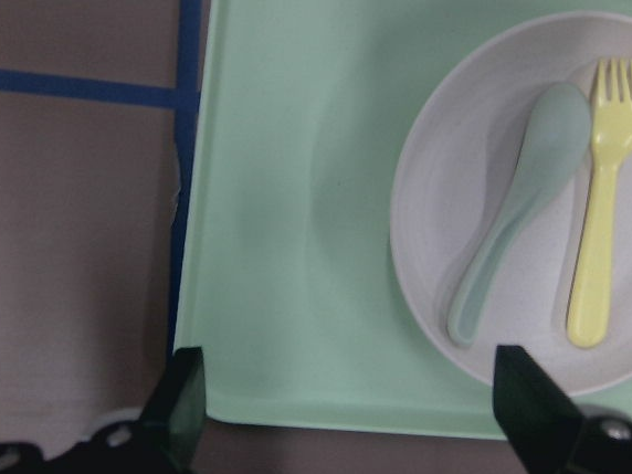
Determine whether the spot at (281,195) is located at a distance greater than 62 centimetres from the camera. Return a boolean.
=> false
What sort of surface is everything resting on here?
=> A brownish surface marked with blue tape
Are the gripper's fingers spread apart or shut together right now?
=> The gripper is open, with its two dark fingers spread wide apart.
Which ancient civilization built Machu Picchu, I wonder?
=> Machu Picchu was built by the Inca in the fifteenth century.
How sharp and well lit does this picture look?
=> The picture is rather dim and slightly soft, but the main objects are still easy to make out.
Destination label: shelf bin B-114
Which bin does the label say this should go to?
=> The label says it should go to bin B-114.
